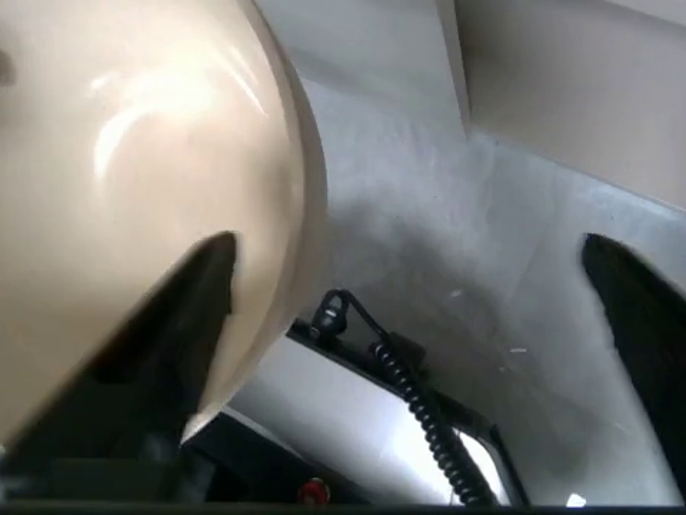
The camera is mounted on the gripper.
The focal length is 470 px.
The spot at pixel (345, 439) vs the spot at pixel (623, 391): is the first one farther from the camera?
No
Need depth of the spot at pixel (345, 372) from the camera.
17.1 in
For this image, is the camera closer to the spot at pixel (400, 464) or not, when compared with the spot at pixel (428, 159)?
Yes
Not the pixel distance, the real one: how far is the spot at pixel (345, 372) from the spot at pixel (623, 391)?
15.0 in
How far away does the spot at pixel (505, 338) sit from the point where this was shot?
23.9 in
Could you estimate how far the spot at pixel (530, 472) is from the camera?
23.3 in
